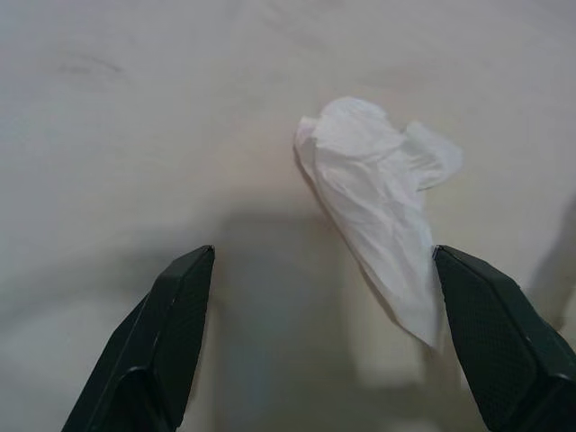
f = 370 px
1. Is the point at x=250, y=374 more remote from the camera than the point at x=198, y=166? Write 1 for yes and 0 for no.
0
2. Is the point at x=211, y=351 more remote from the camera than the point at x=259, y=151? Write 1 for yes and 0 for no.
0
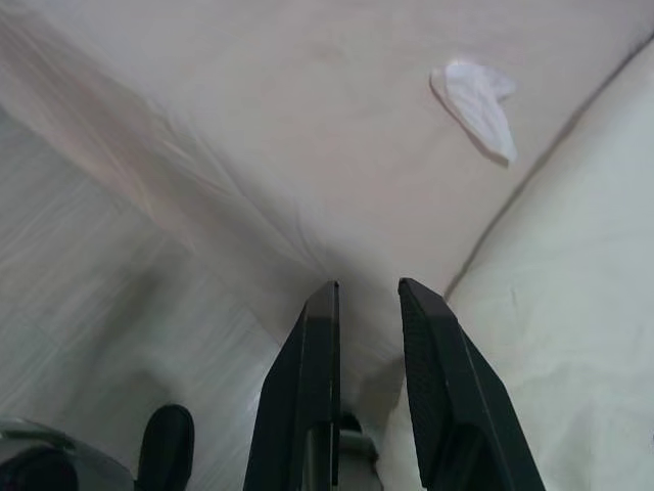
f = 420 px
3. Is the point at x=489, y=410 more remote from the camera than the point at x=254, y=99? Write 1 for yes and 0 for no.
0
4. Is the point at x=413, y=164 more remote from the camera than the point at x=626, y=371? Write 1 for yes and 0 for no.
1
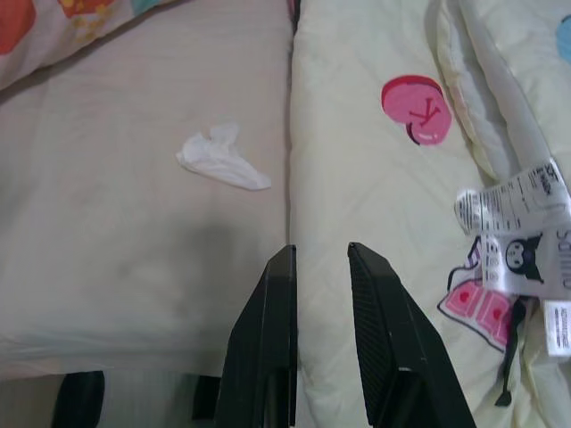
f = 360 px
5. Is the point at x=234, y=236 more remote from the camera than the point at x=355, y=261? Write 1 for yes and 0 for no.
1
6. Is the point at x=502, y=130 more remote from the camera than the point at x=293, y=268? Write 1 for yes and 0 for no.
1
